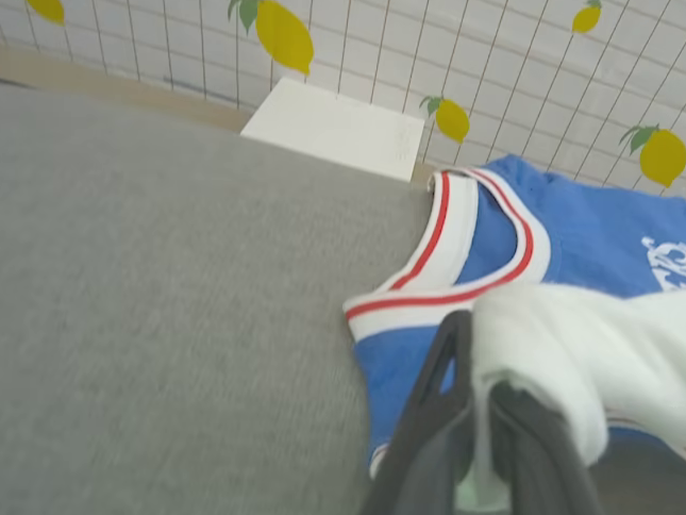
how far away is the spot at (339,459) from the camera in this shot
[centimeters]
Its depth is about 18.0 cm.
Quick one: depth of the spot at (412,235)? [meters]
Depth: 0.280 m.
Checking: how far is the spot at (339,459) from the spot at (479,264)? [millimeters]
Looks like 121 mm.
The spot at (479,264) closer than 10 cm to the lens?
No
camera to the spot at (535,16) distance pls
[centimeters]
65.9 cm or so.
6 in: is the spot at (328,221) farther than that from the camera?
Yes
